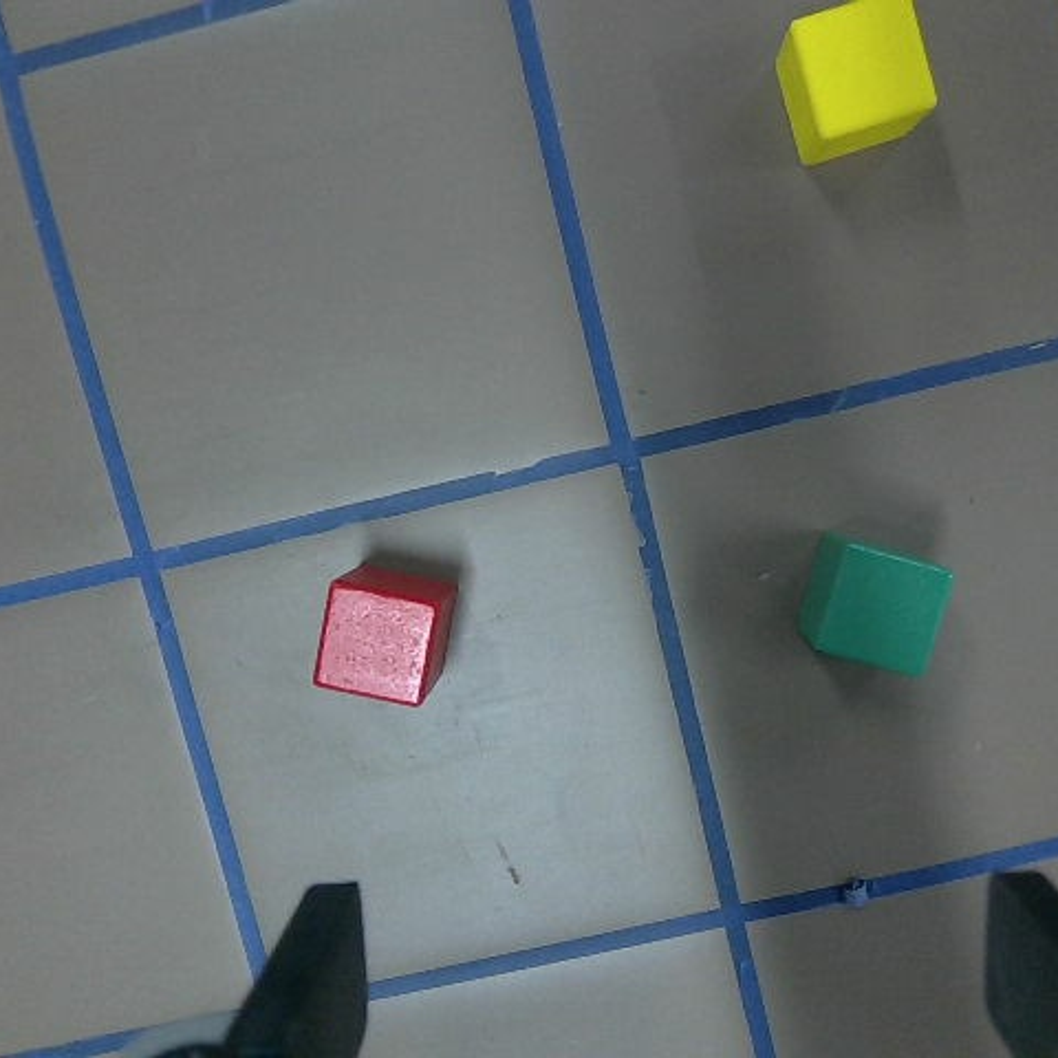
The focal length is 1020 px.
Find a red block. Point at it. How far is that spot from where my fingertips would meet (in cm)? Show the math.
Where the fingertips would meet: at (667, 899), depth ≈ 16.0 cm
Red block: at (384, 640), depth ≈ 44.6 cm
Ahead = object depth - fingertip depth = 44.6 - 16.0 = 28.6 cm
Right of the fingertips ≈ -10.1 cm
Down from the fingertips ≈ -1.1 cm
Total distance = √(ahead² + right² + down²) = √(28.6² + (-10.1)² + (-1.1)²) = 30.4 cm
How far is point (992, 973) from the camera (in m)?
0.144
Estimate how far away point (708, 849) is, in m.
0.502
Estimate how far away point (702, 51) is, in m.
0.458
